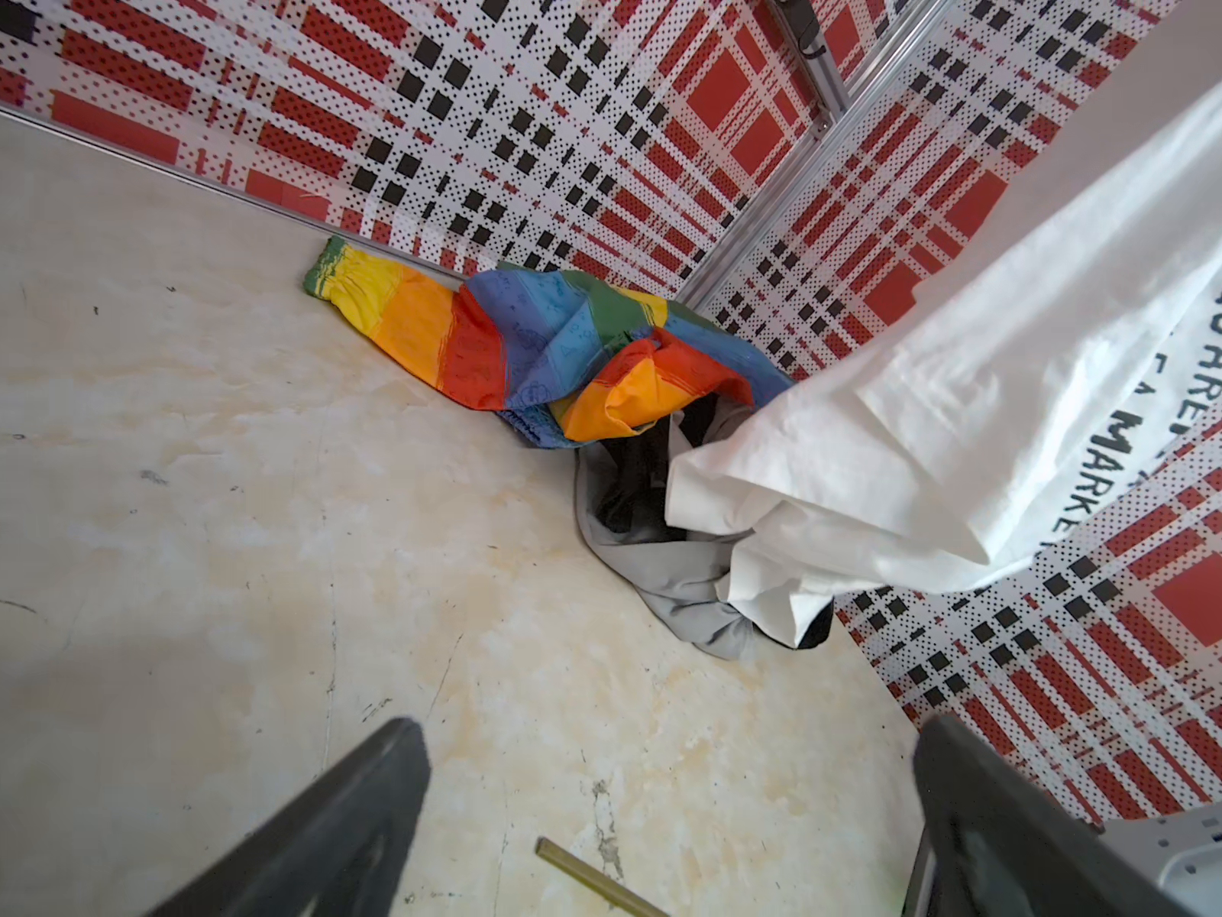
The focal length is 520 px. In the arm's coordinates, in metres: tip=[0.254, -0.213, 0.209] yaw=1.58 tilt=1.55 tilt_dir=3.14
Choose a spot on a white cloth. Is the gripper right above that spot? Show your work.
White cloth: at (901, 475)
Spot straight below the gripper: below the picture
Gap right in the picture ≈ 0.146 m
Gap up in the picture ≈ 0.198 m
Picture right, in the arm's axes = (cos(yaw), sin(yaw)) = (cos(1.58), sin(1.58)) = (-0.009, 1.000)
Picture up, in the arm's axes = (-sin(yaw), cos(yaw)) = (-1.000, -0.009)
Move = gap right × picture right + gap up × picture up = 0.146 × (-0.009, 1.000) + 0.198 × (-1.000, -0.009) = (-0.199, 0.144) m
Target = tip + move = (0.254, -0.213) + (-0.199, 0.144) = (0.055, -0.069) m
Distance to move = √((-0.199)² + 0.144²) = 0.246 m
Lined up (within 0.02 m)? 0.246 ≥ 0.02, so no
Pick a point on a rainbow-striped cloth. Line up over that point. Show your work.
Rainbow-striped cloth: at (555, 348)
Spot straight below the gripper: below the picture
Gap right in the picture ≈ -0.046 m
Gap up in the picture ≈ 0.384 m
Picture right, in the arm's axes = (cos(yaw), sin(yaw)) = (cos(1.58), sin(1.58)) = (-0.009, 1.000)
Picture up, in the arm's axes = (-sin(yaw), cos(yaw)) = (-1.000, -0.009)
Move = gap right × picture right + gap up × picture up = -0.046 × (-0.009, 1.000) + 0.384 × (-1.000, -0.009) = (-0.384, -0.049) m
Target = tip + move = (0.254, -0.213) + (-0.384, -0.049) = (-0.130, -0.262) m
Distance to move = √((-0.384)² + (-0.049)²) = 0.387 m
Lined up to begin with (within 0.02 m)? 0.387 ≥ 0.02, so no
